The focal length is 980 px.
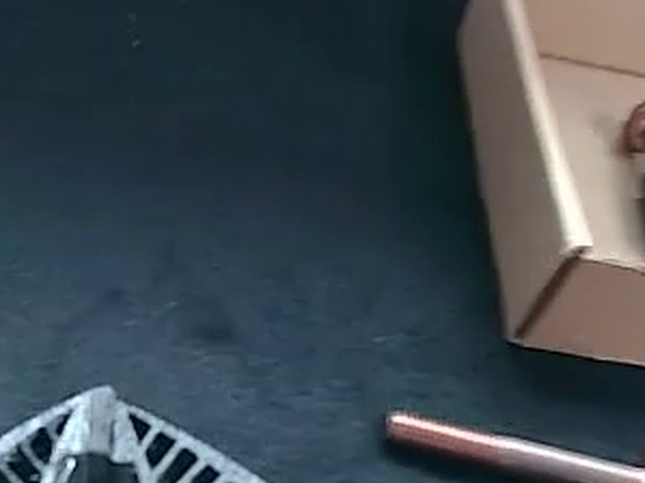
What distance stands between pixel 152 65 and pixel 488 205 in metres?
0.12

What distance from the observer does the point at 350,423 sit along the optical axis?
0.805 feet

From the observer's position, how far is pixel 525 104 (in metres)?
0.29

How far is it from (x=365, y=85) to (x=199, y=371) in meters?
0.14

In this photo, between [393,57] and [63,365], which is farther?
[393,57]

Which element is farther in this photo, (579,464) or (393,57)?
(393,57)

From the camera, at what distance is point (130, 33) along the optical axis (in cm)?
32.9

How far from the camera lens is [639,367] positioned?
0.944 ft

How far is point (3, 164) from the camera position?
270 mm

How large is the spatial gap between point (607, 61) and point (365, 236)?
5.63 inches

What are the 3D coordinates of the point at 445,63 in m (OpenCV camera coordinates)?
(0.044, -0.065, 0.373)

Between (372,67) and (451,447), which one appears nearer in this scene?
(451,447)

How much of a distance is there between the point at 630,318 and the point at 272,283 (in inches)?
3.64

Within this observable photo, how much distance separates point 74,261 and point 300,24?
15.0 centimetres

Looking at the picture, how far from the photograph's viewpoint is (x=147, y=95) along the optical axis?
30.9 cm

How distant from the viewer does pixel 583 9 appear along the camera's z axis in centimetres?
37.0

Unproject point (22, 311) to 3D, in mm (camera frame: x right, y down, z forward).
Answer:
(-75, 17, 237)

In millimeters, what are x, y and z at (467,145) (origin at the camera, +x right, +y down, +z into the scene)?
(48, -32, 339)

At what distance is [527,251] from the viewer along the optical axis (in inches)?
10.85

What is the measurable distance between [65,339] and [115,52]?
121 millimetres

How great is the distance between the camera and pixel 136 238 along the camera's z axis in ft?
0.87
